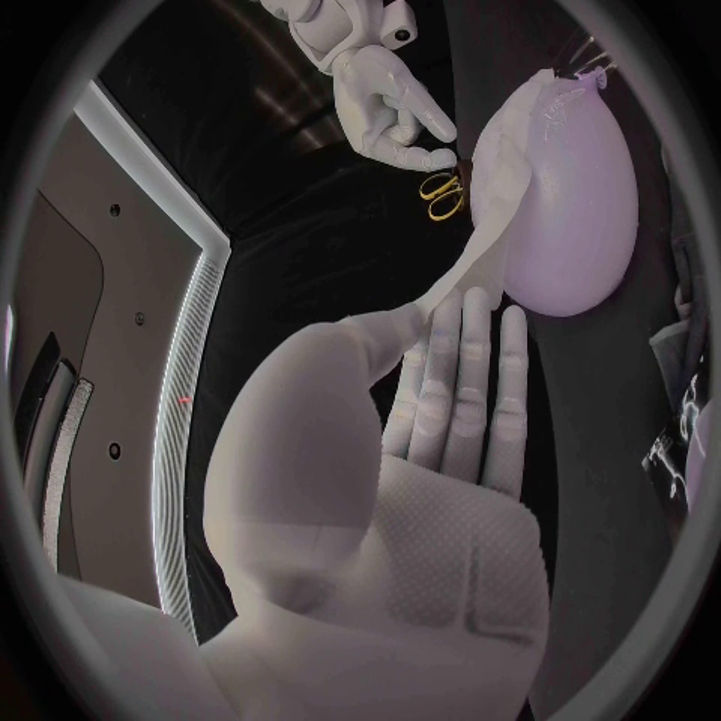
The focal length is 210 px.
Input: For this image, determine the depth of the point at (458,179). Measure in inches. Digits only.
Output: 13
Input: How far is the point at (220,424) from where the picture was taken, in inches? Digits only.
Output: 38
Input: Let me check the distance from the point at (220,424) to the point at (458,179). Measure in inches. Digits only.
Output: 52
